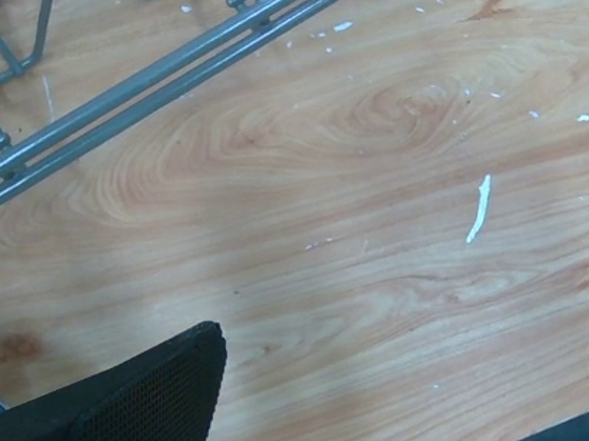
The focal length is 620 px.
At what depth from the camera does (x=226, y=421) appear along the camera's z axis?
0.27m

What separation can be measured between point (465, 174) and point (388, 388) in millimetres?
107

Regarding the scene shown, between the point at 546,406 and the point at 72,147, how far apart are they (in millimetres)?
240

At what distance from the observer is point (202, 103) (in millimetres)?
290

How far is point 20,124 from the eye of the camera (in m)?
0.29

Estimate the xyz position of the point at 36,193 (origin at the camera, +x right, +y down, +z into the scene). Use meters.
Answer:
(-0.107, -0.011, 0.285)

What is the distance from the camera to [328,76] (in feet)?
0.96

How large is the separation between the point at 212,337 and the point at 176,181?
148 millimetres

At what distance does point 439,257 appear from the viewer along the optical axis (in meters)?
0.28

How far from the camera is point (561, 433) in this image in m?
0.27

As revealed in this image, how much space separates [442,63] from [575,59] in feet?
0.23

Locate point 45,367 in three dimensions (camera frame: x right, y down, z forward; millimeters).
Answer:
(-102, 62, 276)

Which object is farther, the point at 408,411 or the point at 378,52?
the point at 378,52

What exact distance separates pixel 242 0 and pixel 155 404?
7.50 inches

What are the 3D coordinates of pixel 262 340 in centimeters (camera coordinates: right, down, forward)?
(-1.3, 5.3, 27.7)

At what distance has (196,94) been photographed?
0.952 ft

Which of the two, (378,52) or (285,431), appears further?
(378,52)

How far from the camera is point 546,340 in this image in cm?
27.7

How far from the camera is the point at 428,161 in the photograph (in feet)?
0.94

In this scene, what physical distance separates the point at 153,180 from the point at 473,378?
169 millimetres
